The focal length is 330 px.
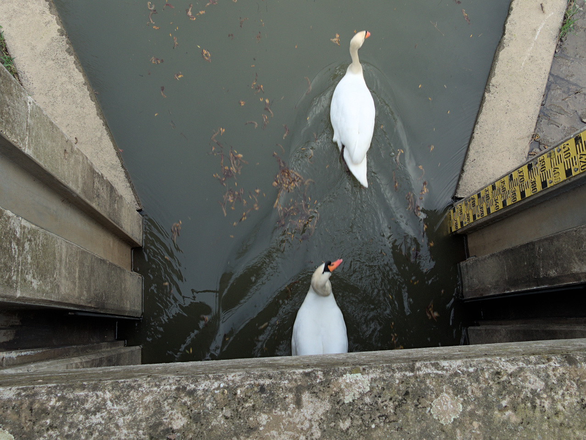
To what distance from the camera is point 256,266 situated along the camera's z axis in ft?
12.2

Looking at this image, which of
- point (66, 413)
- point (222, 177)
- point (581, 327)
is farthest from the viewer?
point (222, 177)

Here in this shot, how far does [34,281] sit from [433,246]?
3761 millimetres

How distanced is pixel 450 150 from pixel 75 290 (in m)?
4.19

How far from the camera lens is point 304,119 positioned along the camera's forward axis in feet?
13.2

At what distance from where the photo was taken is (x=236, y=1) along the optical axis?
415cm

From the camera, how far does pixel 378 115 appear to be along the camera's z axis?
410 cm

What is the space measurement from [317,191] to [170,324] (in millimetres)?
2205

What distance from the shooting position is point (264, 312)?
3635 mm

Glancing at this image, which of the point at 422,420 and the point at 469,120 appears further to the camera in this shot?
the point at 469,120

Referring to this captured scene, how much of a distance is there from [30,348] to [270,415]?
6.34 feet

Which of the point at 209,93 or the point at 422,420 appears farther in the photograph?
the point at 209,93

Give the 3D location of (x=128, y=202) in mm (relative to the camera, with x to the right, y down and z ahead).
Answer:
(-1772, -190, 3535)

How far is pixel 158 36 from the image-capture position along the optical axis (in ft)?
13.4

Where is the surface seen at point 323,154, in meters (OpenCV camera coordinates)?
(0.36, -0.79, 3.95)

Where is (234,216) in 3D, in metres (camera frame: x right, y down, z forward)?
(-0.67, -0.04, 3.76)

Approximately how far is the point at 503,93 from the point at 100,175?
4747mm

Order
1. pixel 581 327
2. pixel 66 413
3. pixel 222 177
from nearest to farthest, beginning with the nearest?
pixel 66 413, pixel 581 327, pixel 222 177

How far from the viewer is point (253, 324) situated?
3.60m

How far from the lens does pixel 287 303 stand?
12.1 feet

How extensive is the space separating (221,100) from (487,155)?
3.36m

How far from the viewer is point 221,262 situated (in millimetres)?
3695
